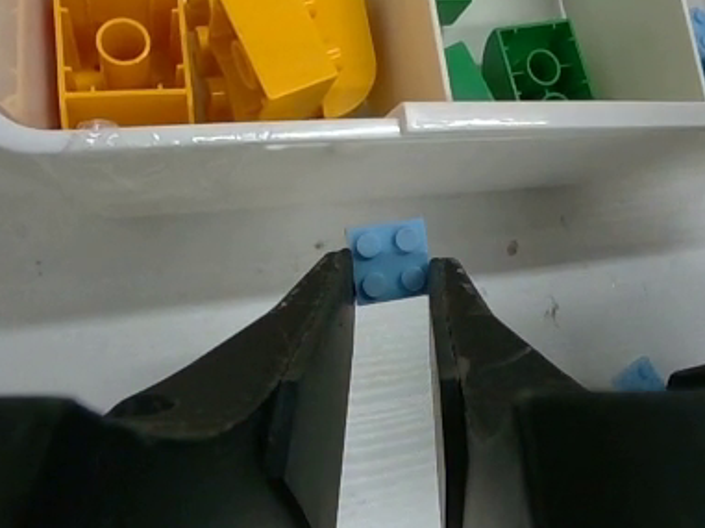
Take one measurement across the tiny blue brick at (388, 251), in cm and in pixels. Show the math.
Actual size ≈ 1.6 cm
Edges: (385, 225), (395, 298)
Apparent size = √((395 - 385)² + (298 - 225)²) = 74 px
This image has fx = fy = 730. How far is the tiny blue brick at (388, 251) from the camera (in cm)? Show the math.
Depth = focal length × actual size / apparent size = 730 × 1.6 / 74 = 15.8 cm
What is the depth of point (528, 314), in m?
0.26
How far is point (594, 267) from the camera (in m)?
0.27
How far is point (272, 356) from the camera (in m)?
0.09
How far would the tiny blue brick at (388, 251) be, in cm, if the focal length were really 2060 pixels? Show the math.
Depth = focal length × actual size / apparent size = 2060 × 1.6 / 74 = 44.5 cm
